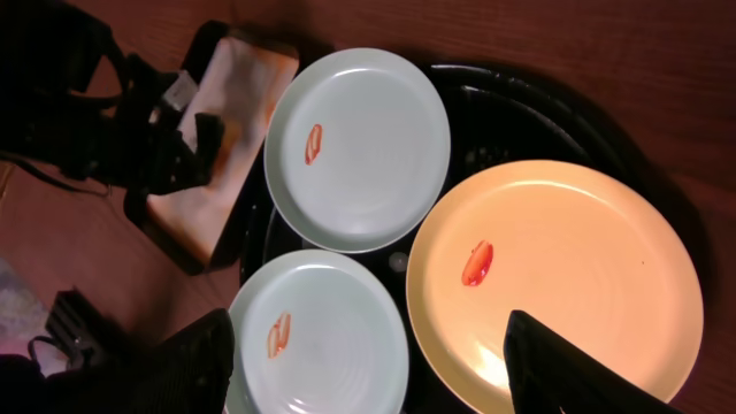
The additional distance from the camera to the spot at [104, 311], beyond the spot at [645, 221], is thirty centimetres.
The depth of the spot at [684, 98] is twenty-six centimetres.
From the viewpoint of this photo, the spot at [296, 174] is thirty-eight centimetres away.
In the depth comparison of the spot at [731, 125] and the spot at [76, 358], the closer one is the spot at [731, 125].
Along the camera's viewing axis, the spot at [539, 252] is twenty-eight centimetres out.
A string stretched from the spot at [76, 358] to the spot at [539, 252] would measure sixty-two centimetres.
